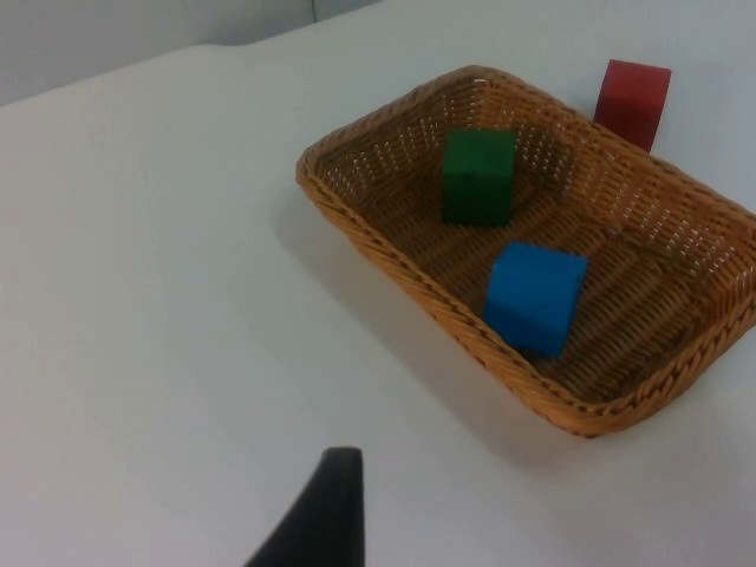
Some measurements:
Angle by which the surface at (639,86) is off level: 1°
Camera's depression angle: 49°
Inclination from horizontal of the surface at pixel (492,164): 2°
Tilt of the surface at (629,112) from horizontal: 90°
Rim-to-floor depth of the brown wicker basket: 55 millimetres
